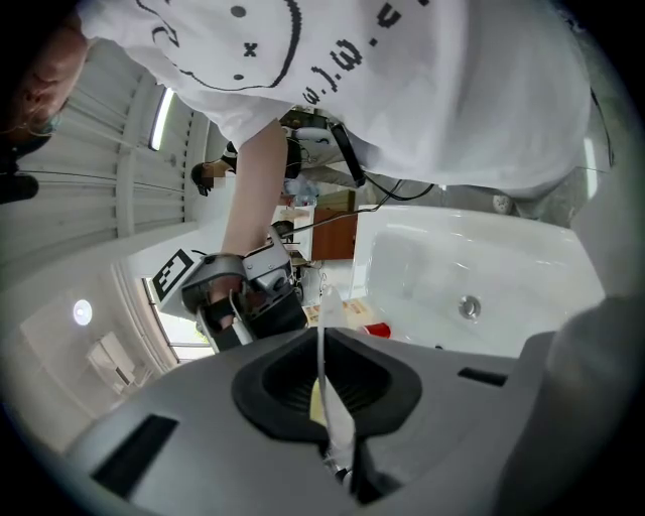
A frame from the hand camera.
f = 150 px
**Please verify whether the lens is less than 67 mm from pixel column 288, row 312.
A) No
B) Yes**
A

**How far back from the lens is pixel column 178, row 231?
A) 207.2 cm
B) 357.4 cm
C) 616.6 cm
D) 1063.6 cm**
A

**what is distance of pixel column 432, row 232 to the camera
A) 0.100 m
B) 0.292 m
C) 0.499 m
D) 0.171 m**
B

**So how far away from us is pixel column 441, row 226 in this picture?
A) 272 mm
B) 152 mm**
A

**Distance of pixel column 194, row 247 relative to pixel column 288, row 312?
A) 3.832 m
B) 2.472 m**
A

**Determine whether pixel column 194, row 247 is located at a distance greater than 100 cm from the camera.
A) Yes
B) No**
A

